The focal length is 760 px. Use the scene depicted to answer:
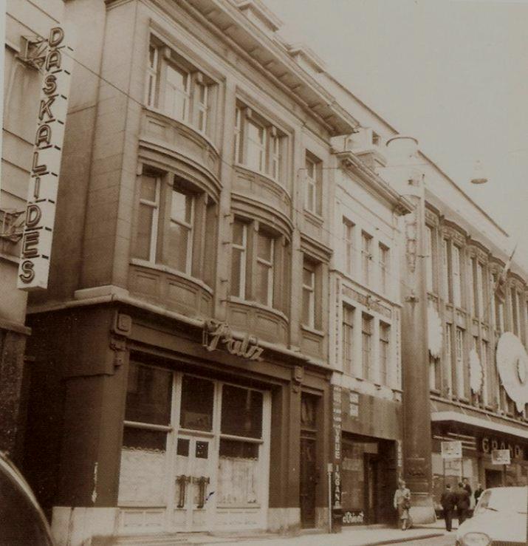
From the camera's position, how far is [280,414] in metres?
20.3

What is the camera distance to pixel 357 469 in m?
24.6

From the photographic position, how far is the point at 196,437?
58.6 feet

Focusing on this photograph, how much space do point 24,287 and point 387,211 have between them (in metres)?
18.1

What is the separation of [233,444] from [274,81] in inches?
400

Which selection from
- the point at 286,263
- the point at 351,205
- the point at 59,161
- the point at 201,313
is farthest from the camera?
the point at 351,205

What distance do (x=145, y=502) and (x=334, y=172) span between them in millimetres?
12989

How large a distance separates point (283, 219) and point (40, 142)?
8755 mm

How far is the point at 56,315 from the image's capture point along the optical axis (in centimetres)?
1619

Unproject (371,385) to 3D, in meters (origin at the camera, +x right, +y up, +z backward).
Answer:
(3.60, -3.75, -25.55)

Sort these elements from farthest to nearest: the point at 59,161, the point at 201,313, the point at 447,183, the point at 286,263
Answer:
the point at 447,183 → the point at 286,263 → the point at 201,313 → the point at 59,161

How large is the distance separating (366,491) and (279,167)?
11018 mm

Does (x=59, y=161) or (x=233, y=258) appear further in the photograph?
(x=233, y=258)

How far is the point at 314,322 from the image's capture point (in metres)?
23.0

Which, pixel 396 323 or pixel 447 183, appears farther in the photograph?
pixel 447 183

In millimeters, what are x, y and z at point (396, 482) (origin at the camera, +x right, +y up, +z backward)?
(4464, -7043, -25688)

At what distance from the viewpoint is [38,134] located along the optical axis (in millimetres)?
13578

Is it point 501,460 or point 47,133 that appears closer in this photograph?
point 47,133

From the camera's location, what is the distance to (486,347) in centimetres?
3709

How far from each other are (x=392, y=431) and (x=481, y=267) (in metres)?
13.9

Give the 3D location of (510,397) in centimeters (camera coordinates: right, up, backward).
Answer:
(1207, -611, -3744)

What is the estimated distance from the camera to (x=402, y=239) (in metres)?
29.4

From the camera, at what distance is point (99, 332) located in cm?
1531
